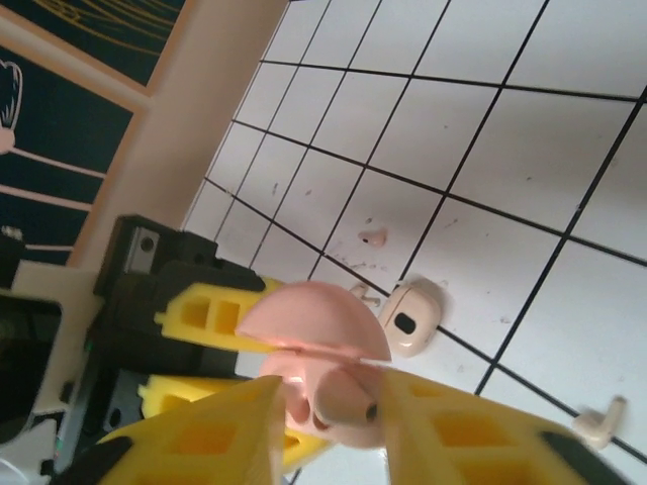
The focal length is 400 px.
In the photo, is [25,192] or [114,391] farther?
[25,192]

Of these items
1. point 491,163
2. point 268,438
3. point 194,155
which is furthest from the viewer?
point 194,155

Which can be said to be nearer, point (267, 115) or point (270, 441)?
point (270, 441)

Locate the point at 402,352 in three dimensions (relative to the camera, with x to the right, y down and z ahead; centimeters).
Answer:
(6.2, 8.2, 31.1)

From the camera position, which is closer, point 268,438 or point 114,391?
point 268,438

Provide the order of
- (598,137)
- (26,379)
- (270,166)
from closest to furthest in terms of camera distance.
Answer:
(26,379) < (598,137) < (270,166)

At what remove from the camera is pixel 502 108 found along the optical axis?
12.78 inches

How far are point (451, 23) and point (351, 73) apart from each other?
12.2cm

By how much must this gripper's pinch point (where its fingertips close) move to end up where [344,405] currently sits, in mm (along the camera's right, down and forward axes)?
(3, 3, 2)

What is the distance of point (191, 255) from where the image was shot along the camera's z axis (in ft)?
0.573

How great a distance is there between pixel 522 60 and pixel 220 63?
19.17 inches

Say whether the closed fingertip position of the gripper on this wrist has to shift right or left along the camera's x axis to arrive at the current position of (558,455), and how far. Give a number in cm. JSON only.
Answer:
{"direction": "right", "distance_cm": 3.1}

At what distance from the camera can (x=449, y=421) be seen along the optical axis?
70mm

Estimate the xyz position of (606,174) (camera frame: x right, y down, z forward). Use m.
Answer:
(0.188, -0.048, 0.263)

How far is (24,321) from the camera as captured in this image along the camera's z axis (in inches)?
5.06

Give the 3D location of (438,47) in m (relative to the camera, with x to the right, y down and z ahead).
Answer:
(0.112, -0.194, 0.387)

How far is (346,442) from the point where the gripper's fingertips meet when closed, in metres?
0.015

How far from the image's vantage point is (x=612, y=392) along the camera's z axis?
231mm

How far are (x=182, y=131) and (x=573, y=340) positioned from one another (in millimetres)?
614

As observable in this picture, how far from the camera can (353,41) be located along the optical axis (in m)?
0.477

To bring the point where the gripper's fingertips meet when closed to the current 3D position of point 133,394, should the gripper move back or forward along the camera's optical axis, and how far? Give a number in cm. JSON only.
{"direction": "forward", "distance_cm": 4.2}

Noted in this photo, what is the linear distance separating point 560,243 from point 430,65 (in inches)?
8.58

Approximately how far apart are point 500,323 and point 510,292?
0.076 ft

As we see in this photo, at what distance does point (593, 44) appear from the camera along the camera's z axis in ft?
0.951

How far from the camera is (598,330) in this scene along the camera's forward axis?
0.243m

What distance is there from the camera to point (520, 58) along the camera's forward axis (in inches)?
12.84

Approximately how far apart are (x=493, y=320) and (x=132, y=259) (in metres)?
0.241
